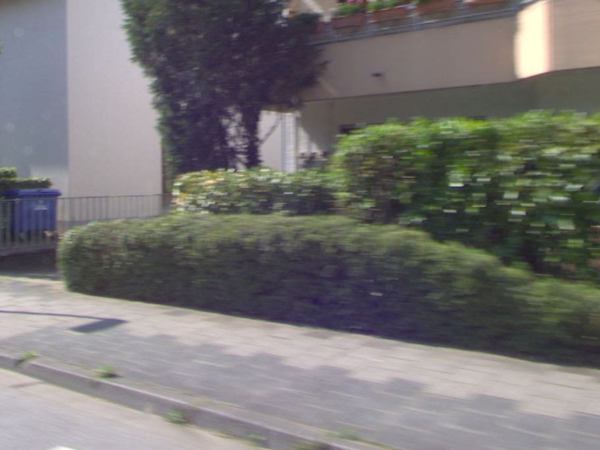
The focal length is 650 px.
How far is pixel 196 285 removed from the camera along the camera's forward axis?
7.26 metres

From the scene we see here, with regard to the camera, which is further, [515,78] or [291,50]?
[291,50]

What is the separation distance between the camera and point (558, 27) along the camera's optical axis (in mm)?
8451

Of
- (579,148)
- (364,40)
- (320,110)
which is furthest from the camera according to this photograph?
(320,110)

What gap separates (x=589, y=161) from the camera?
581 cm

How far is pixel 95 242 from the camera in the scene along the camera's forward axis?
317 inches

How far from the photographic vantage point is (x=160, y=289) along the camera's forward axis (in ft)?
24.8

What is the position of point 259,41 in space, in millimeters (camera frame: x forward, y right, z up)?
(9795, -638, 2729)

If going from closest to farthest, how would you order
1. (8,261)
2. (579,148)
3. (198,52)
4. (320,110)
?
1. (579,148)
2. (198,52)
3. (8,261)
4. (320,110)

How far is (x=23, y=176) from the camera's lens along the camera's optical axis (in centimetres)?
1744

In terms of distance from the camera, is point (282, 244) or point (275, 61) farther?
point (275, 61)

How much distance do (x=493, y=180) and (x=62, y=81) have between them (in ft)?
43.5

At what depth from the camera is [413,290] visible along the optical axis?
580 cm

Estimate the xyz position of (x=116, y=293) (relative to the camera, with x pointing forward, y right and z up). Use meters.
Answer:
(8.00, -2.31, -0.84)

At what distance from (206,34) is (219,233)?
3.93 metres

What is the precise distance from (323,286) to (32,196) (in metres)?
10.7

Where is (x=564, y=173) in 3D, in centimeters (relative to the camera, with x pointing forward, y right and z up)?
(597, 234, 45)

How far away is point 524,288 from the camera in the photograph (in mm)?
5365

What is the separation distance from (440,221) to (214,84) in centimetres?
455

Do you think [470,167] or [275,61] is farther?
[275,61]

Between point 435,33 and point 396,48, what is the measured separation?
654 mm

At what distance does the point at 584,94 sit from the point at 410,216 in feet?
15.8

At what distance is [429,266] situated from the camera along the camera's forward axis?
5.67 m
